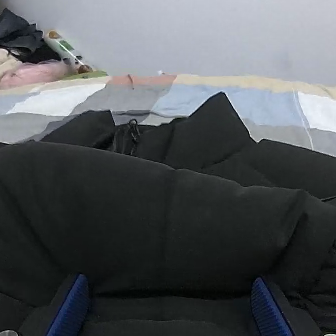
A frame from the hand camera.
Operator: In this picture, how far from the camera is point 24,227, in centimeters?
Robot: About 10.6 centimeters.
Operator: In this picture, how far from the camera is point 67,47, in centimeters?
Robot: About 167.5 centimeters.
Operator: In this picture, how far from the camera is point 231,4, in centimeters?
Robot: About 135.2 centimeters.
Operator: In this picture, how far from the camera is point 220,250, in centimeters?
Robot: About 10.1 centimeters.
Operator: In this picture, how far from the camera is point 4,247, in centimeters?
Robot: About 10.0 centimeters.
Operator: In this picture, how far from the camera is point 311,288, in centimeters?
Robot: About 10.2 centimeters.
